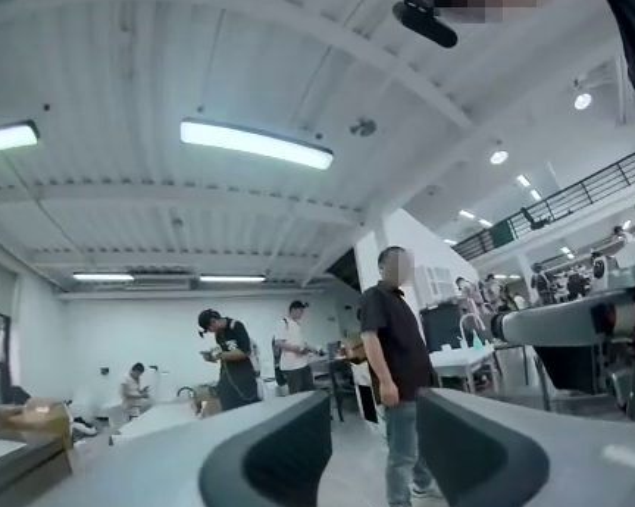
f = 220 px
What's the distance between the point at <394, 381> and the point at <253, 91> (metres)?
2.09 metres.
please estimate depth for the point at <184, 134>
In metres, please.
1.41 metres.
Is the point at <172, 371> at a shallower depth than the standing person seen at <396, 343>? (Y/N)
N.
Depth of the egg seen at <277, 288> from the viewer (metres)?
I can't answer that: there isn't an egg in the photo.
